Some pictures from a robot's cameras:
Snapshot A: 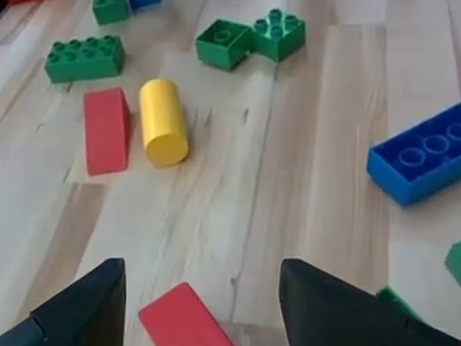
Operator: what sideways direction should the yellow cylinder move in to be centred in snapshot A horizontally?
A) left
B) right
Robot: B) right
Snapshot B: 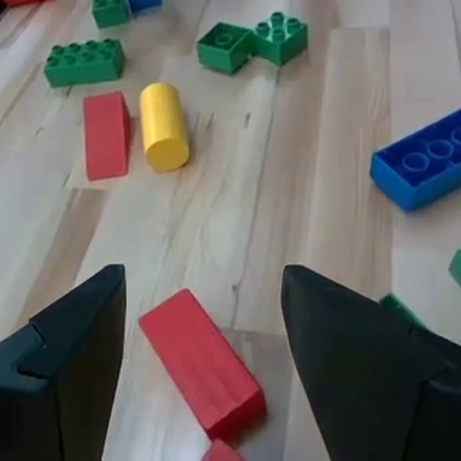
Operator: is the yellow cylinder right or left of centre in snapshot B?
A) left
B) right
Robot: A) left
